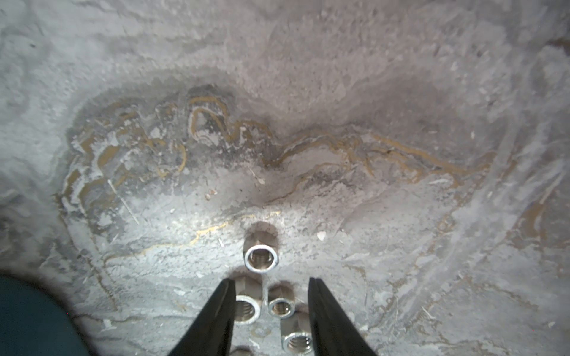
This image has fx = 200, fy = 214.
- I'd like the distance from the camera to pixel (x=258, y=96).
[A] 8.6 centimetres
[B] 17.2 centimetres
- [A]
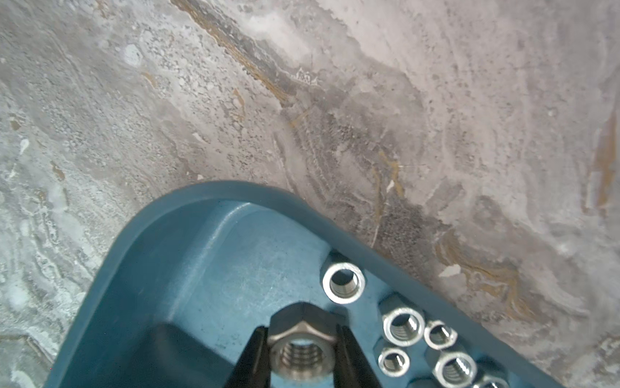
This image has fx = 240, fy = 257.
- I'd like the distance from the camera to pixel (x=438, y=149).
[A] 6.9 centimetres
[B] 13.7 centimetres
[C] 54.7 centimetres
[D] 27.4 centimetres
- [B]
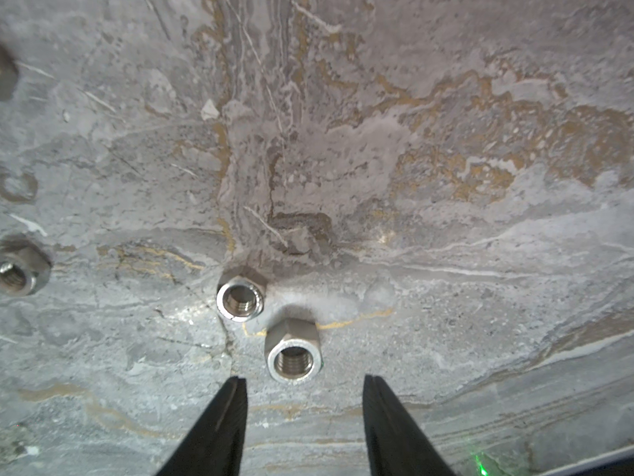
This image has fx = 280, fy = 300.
- I'd like the distance from the camera to pixel (x=6, y=85).
[A] 16.5 centimetres
[B] 32.0 centimetres
[C] 61.9 centimetres
[D] 8.5 centimetres
- [D]
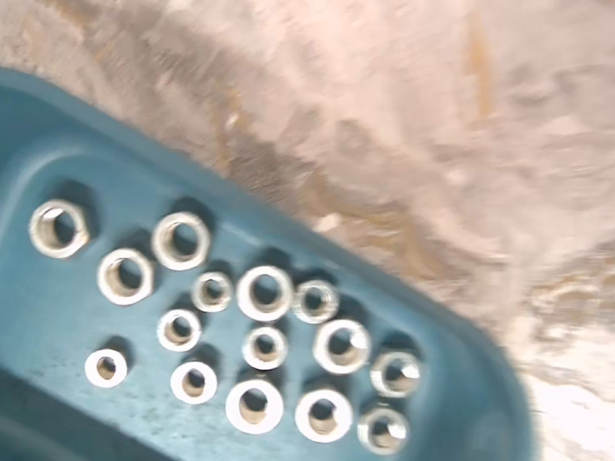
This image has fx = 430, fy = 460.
- I'd like the distance from the camera to pixel (x=433, y=288).
[A] 13.5 centimetres
[B] 8.8 centimetres
[C] 32.2 centimetres
[D] 20.9 centimetres
- [D]
